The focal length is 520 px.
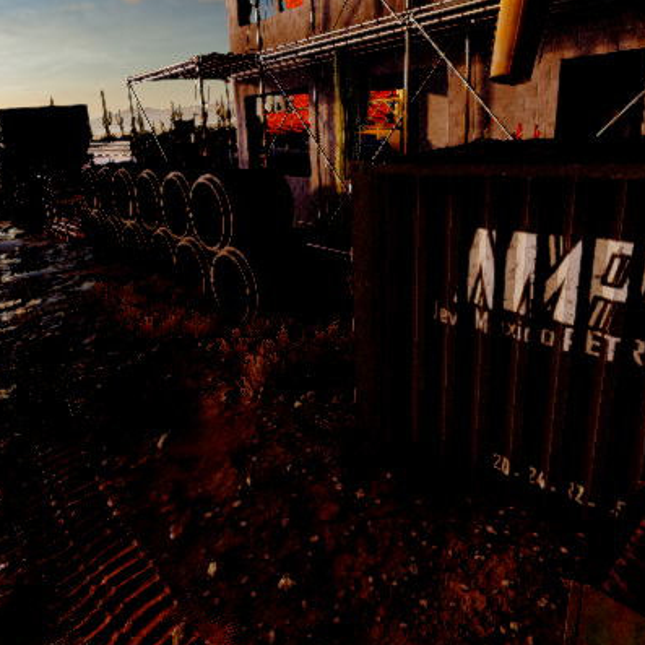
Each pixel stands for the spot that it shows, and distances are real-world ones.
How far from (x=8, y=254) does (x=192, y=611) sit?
13.7 metres

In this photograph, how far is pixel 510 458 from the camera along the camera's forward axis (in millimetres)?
4183

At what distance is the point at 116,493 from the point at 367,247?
10.3 ft

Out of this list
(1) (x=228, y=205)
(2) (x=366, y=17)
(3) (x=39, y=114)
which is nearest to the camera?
(1) (x=228, y=205)

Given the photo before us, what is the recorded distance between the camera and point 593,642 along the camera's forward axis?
275 cm

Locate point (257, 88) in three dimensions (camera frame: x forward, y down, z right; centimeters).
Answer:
(1366, -649, -183)

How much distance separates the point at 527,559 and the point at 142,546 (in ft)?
8.93

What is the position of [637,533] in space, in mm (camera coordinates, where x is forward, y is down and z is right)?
(3181, 1101, 1645)

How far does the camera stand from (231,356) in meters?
6.86

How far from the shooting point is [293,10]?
11.8 metres

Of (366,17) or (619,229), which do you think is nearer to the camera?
(619,229)

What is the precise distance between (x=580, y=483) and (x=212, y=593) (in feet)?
8.57

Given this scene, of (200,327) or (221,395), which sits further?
(200,327)

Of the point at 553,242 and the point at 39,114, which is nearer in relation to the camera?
the point at 553,242

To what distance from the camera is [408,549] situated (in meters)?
3.97

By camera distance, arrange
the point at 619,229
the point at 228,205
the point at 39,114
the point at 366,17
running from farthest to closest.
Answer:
the point at 39,114 > the point at 366,17 > the point at 228,205 > the point at 619,229

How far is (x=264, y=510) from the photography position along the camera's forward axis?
14.3ft

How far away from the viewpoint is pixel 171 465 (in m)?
5.01

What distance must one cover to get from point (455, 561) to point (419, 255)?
2.12 meters

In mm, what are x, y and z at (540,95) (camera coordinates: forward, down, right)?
(8418, -3619, 3352)

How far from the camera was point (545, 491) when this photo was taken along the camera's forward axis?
4109 millimetres

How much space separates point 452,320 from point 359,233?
3.29 ft

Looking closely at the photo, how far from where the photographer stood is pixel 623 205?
10.4ft
